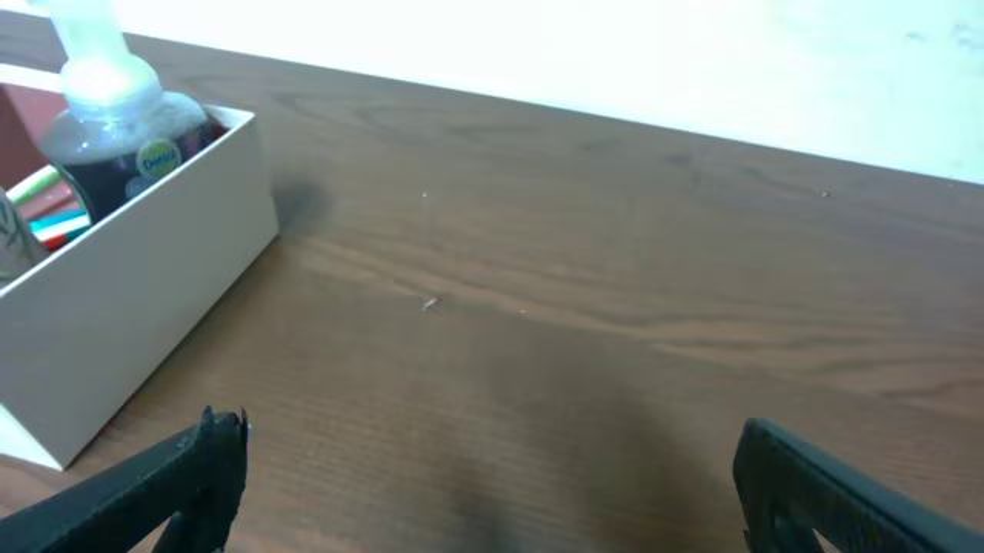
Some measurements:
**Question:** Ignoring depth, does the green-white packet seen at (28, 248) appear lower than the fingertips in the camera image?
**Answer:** no

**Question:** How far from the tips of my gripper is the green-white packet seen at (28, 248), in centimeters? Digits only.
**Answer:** 27.4

